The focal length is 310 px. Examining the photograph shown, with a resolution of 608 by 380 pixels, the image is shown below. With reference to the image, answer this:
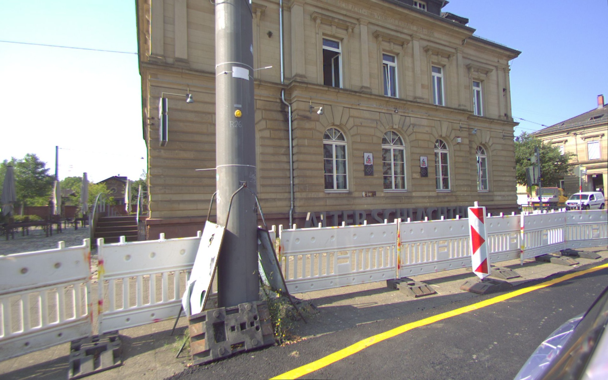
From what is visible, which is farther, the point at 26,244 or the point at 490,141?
the point at 490,141

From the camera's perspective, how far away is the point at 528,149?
37.2 metres

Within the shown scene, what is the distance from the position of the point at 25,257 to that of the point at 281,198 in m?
7.87

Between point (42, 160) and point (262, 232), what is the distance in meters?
40.0

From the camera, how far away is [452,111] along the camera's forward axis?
16.5 m

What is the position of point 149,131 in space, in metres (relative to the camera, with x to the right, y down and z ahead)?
(-5.02, -1.77, 10.46)

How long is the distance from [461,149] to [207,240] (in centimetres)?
1364

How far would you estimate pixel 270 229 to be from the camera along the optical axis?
1214 centimetres

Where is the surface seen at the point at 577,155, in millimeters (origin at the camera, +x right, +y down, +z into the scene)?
(34618, -3669, 39237)

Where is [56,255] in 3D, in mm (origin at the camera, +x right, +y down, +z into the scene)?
(-6671, 1812, 8623)

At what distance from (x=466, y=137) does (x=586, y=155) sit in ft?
111

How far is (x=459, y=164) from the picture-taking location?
16.6 m

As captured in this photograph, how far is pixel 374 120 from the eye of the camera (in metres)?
14.2

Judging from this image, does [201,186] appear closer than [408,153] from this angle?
Yes

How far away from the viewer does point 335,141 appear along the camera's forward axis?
13522mm

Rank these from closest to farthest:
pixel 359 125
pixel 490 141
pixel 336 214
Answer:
pixel 336 214 < pixel 359 125 < pixel 490 141

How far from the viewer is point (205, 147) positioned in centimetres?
1128

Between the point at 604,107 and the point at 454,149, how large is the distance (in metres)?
38.7

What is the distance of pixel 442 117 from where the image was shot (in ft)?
52.9

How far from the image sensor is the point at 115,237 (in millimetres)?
10199

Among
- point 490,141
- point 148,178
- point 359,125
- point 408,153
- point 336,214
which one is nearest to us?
point 148,178

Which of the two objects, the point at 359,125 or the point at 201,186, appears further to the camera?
the point at 359,125

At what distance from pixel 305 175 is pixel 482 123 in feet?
40.5
